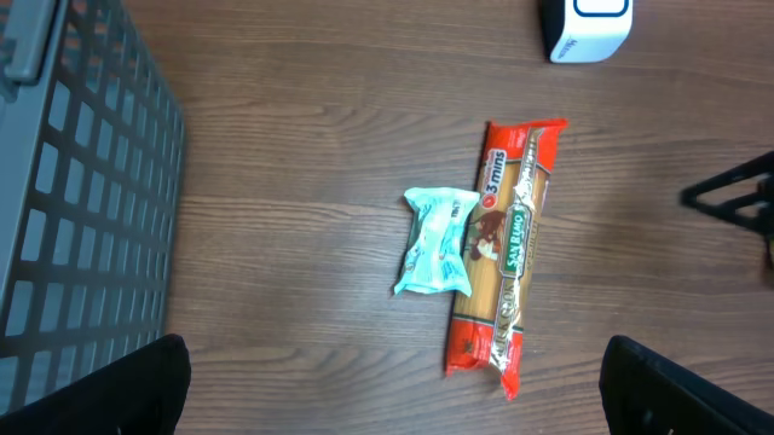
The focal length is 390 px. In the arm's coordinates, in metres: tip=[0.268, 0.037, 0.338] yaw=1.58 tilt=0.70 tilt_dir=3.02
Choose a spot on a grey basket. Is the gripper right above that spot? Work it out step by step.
Grey basket: at (92, 128)
Going straight down, the gripper lands at: (353, 321)
Offset right in the image ≈ -0.179 m
Offset up in the image ≈ 0.125 m
Image right, in the arm's axes = (cos(yaw), sin(yaw)) = (cos(1.58), sin(1.58)) = (-0.009, 1.000)
Image up, in the arm's axes = (-sin(yaw), cos(yaw)) = (-1.000, -0.009)
Move = offset right * image right + offset up * image up = -0.179 * (-0.009, 1.000) + 0.125 * (-1.000, -0.009) = (-0.123, -0.180) m
Target = tip + move = (0.268, 0.037) + (-0.123, -0.180) = (0.145, -0.143) m
Distance to move = sqrt((-0.123)^2 + (-0.180)^2) = 0.218 m
Lined up (within 0.02 m)? 0.218 >= 0.02, so no
